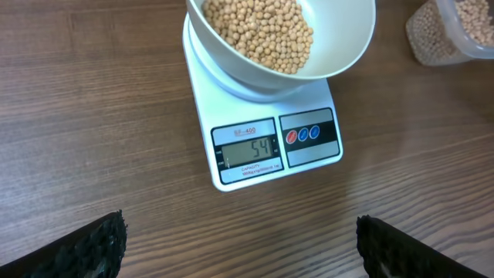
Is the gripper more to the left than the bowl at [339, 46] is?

Yes.

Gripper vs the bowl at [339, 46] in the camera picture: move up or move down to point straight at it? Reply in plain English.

In image space, the end effector points at the bowl at [339, 46] after moving up.

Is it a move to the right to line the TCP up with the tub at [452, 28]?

Yes.

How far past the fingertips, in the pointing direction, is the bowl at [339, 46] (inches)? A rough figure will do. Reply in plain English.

Depth-wise, along the approach, the bowl at [339, 46] lies in front of the fingers by 7 inches.

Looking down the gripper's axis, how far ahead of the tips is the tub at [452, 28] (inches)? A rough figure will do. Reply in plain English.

Counting only the direction the gripper points, the tub at [452, 28] is ahead of the jaw tips by 10 inches.

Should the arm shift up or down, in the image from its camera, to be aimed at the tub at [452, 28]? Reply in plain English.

To point right at the tub at [452, 28], the image-frame shift for the gripper is up.

